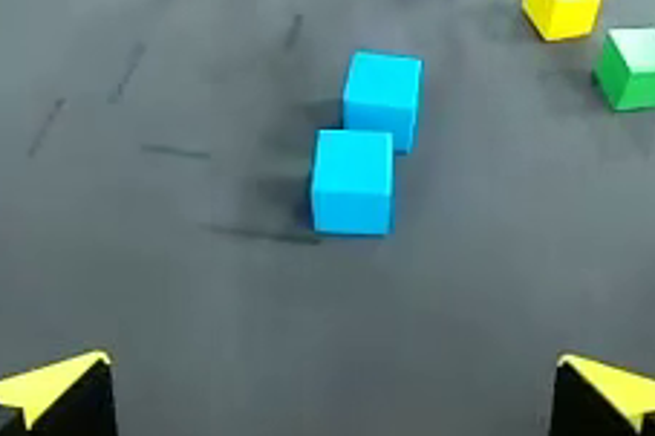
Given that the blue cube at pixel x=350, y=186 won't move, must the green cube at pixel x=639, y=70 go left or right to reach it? left
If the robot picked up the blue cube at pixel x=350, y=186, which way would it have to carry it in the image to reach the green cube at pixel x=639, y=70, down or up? up
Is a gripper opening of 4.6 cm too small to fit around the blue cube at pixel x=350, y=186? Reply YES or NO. NO
